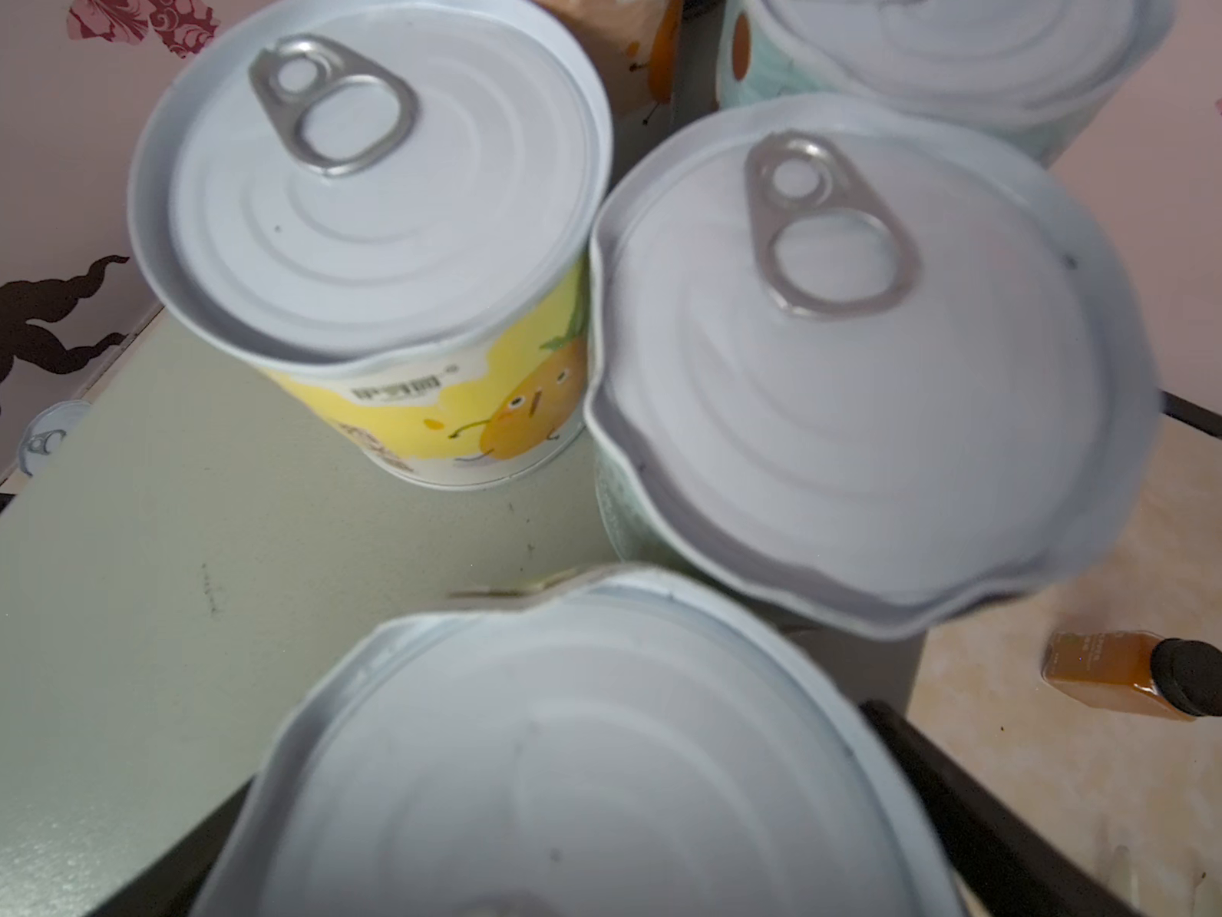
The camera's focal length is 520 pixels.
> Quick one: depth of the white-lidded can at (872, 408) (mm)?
The camera is 66 millimetres from the white-lidded can at (872, 408).
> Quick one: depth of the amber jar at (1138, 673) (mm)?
The camera is 348 millimetres from the amber jar at (1138, 673).
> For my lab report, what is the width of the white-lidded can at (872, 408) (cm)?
Around 7.3 centimetres, I'd say.
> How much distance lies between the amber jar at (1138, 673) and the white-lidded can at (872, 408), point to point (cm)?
Roughly 45.8 centimetres.
